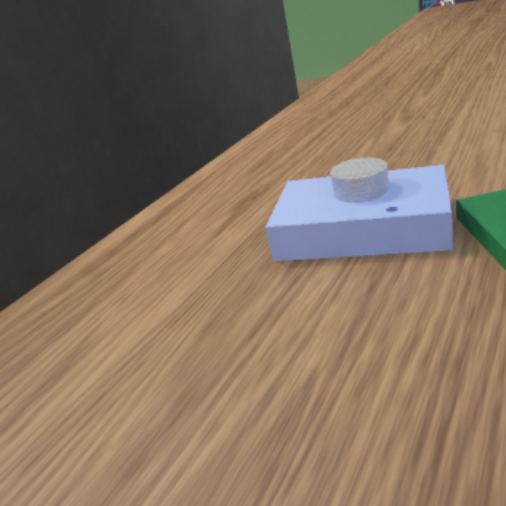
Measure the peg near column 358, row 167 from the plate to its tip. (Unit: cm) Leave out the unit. 1.4
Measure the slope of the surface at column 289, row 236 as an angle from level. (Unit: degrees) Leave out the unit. 90
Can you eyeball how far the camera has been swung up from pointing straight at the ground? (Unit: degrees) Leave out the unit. 63
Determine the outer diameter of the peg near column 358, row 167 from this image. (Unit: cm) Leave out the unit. 3.1
